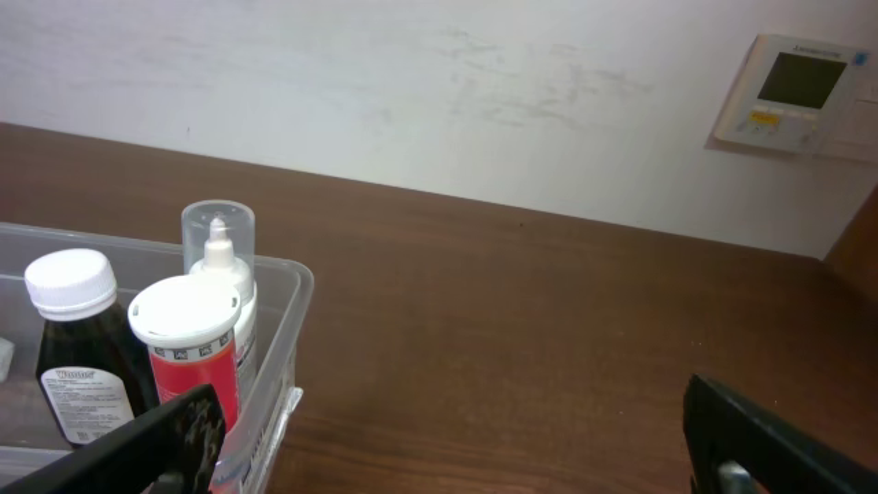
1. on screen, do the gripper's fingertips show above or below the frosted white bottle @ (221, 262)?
Below.
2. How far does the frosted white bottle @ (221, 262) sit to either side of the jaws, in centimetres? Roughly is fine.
Left by 10 centimetres.
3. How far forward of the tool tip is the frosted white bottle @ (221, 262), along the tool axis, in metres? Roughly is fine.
About 0.11 metres.
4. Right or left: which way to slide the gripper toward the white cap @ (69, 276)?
Left.
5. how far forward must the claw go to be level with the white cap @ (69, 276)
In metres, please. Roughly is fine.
About 0.09 metres.
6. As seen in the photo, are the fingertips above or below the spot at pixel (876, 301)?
Below.
